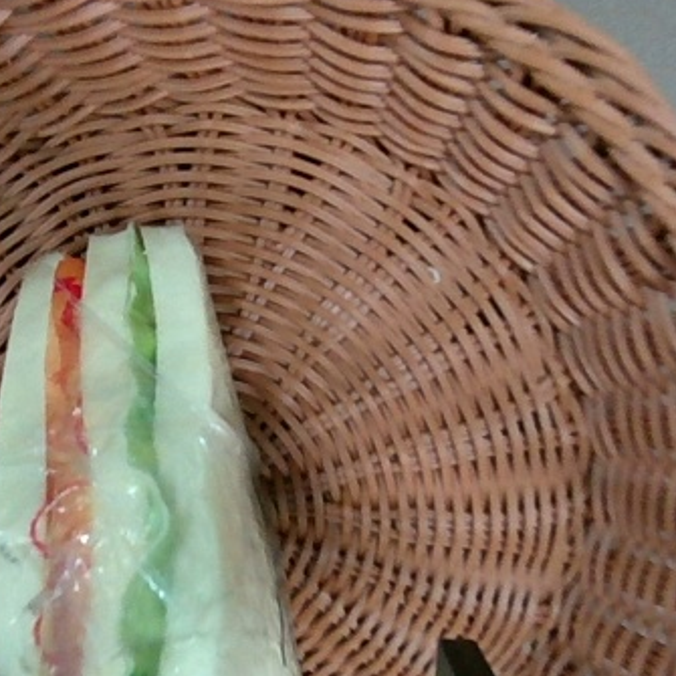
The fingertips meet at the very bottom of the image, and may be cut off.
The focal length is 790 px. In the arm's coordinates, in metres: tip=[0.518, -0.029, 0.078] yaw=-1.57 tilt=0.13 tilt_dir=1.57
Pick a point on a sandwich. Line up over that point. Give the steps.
Sandwich: at (134, 612)
Spot straight below the gripper: (211, 650)
Gap right in the picture ≈ -0.010 m
Gap up in the picture ≈ 0.017 m
Picture right, in the arm's axes = (cos(yaw), sin(yaw)) = (cos(-1.57), sin(-1.57)) = (0.001, -1.000)
Picture up, in the arm's axes = (-sin(yaw), cos(yaw)) = (1.000, 0.001)
Move = gap right · picture right + gap up · picture up = -0.010 · (0.001, -1.000) + 0.017 · (1.000, 0.001) = (0.017, 0.010) m
Goal = tip + move = (0.518, -0.029) + (0.017, 0.010) = (0.535, -0.019) m
Distance to move = √(0.017² + 0.010²) = 0.01972 m
Lined up already (within 0.02 m)? 0.01972 < 0.02, so yes
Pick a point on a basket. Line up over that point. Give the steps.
Basket: at (566, 412)
Spot straight below the gripper: (211, 650)
Gap right in the picture ≈ 0.085 m
Gap up in the picture ≈ 0.040 m
Picture right, in the arm's axes = (cos(yaw), sin(yaw)) = (cos(-1.57), sin(-1.57)) = (0.001, -1.000)
Picture up, in the arm's axes = (-sin(yaw), cos(yaw)) = (1.000, 0.001)
Move = gap right · picture right + gap up · picture up = 0.085 · (0.001, -1.000) + 0.040 · (1.000, 0.001) = (0.040, -0.085) m
Goal = tip + move = (0.518, -0.029) + (0.040, -0.085) = (0.558, -0.114) m
Distance to move = √(0.040² + (-0.085)²) = 0.094 m
Lined up already (within 0.02 m)? 0.094 ≥ 0.02, so no
